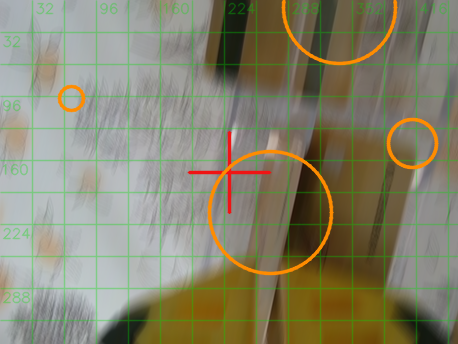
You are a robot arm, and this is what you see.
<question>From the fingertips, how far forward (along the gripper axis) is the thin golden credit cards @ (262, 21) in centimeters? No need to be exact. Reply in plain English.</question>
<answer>The along-axis distance from the fingertips to the thin golden credit cards @ (262, 21) works out to 5 cm.</answer>
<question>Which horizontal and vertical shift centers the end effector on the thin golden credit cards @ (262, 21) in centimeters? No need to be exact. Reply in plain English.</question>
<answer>You point straight at the thin golden credit cards @ (262, 21) after moving 0 cm left and 7 cm up.</answer>
